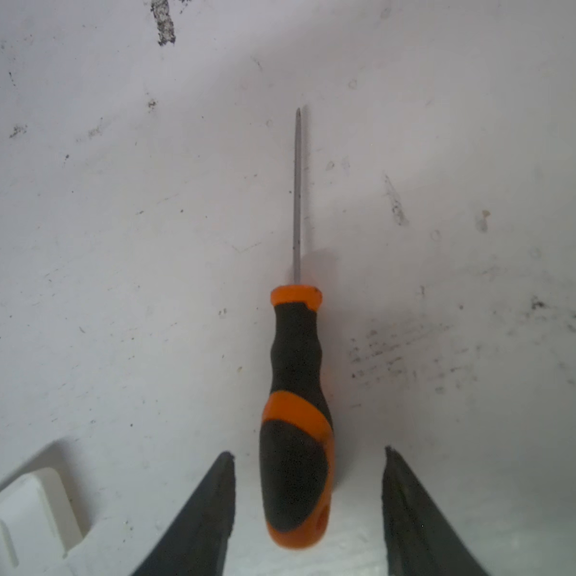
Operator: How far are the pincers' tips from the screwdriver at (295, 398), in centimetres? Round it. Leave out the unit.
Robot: 2
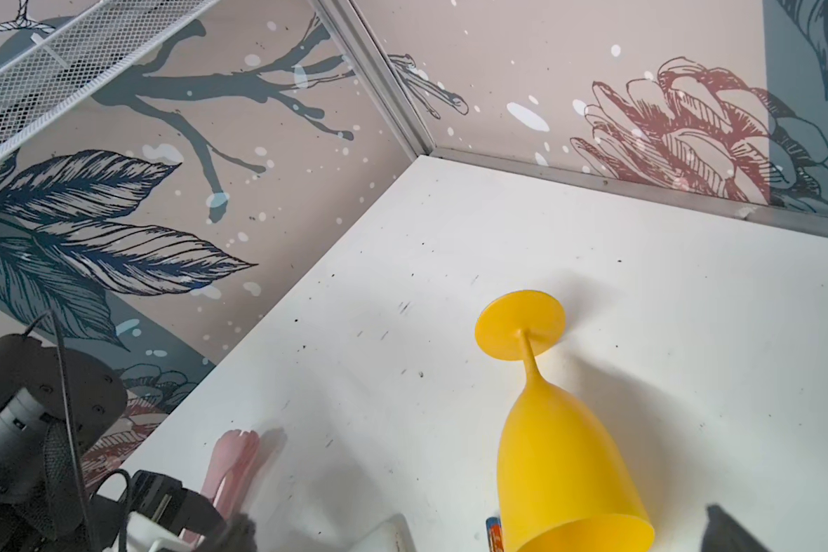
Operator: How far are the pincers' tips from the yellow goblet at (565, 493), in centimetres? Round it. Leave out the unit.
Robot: 17
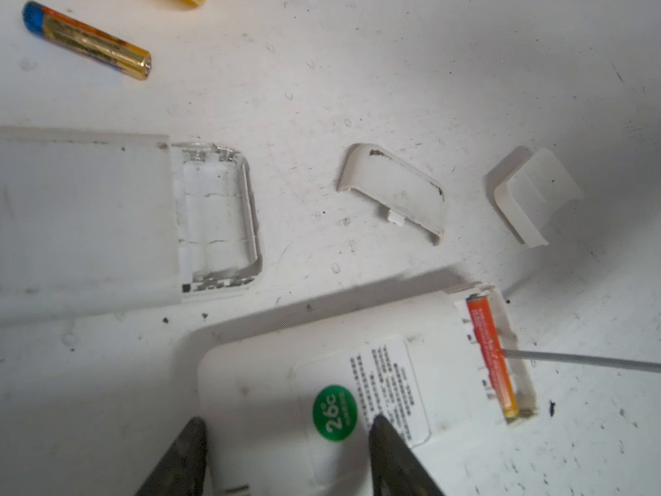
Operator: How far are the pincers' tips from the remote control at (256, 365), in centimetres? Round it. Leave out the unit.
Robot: 2
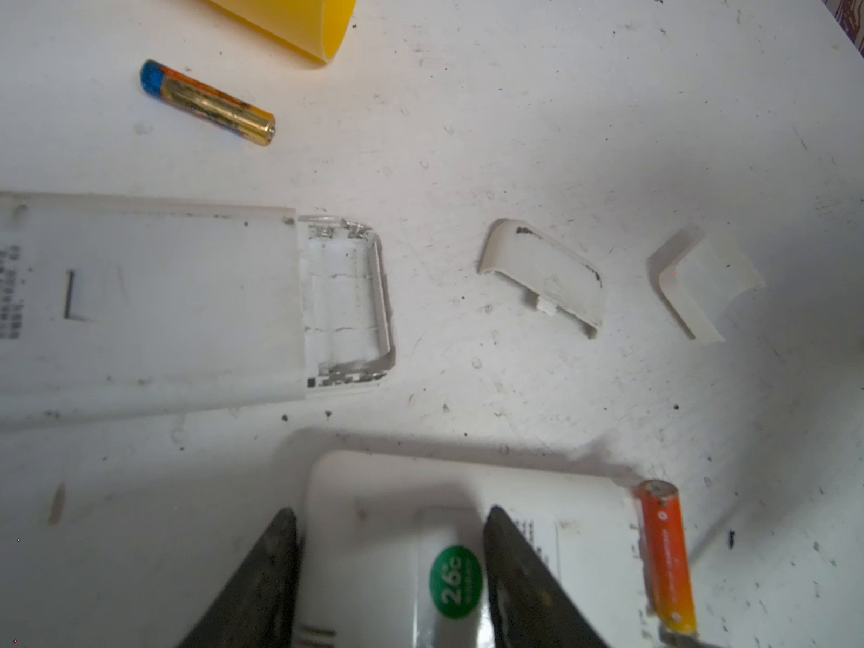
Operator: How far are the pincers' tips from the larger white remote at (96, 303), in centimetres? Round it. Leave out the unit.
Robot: 9
